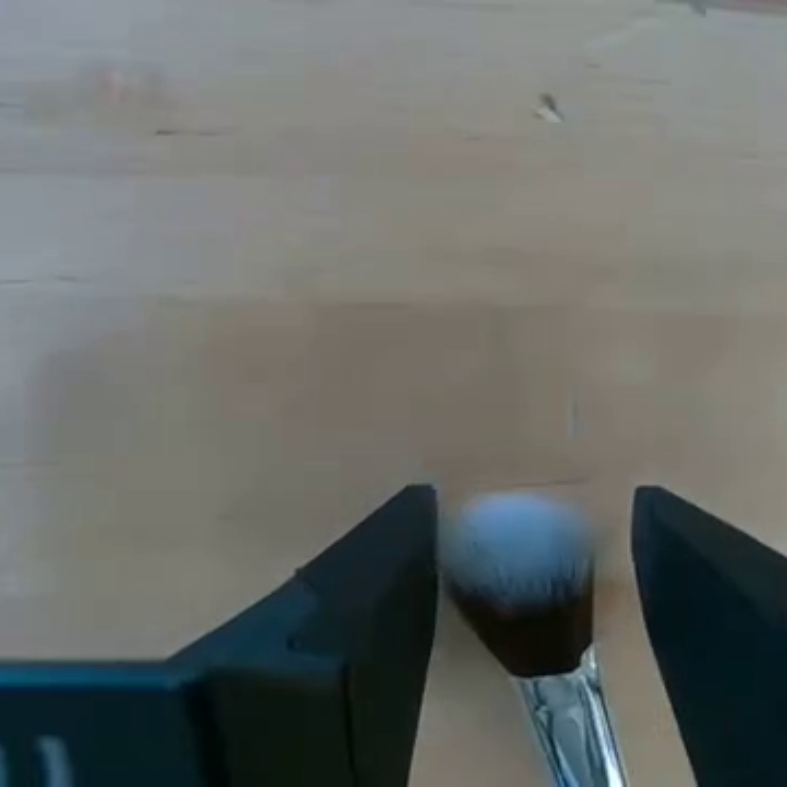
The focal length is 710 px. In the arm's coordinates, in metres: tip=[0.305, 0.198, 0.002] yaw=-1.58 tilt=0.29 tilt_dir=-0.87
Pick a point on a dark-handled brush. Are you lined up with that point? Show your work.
Dark-handled brush: pixel (523, 578)
Spot straight below the gripper: (549, 522)
Offset right in the image: about -0.006 m
Offset up in the image: about -0.006 m
Image right, in the arm's axes = (cos(yaw), sin(yaw)) = (cos(-1.58), sin(-1.58)) = (-0.009, -1.000)
Image up, in the arm's axes = (-sin(yaw), cos(yaw)) = (1.000, -0.009)
Move = offset right * image right + offset up * image up = -0.006 * (-0.009, -1.000) + (-0.006) * (1.000, -0.009) = (-0.006, 0.006) m
Goal = tip + move = (0.305, 0.198) + (-0.006, 0.006) = (0.299, 0.204) m
Length of the move = sqrt((-0.006)^2 + 0.006^2) = 0.008 m
Lined up (within 0.02 m)? 0.008 < 0.02, so yes
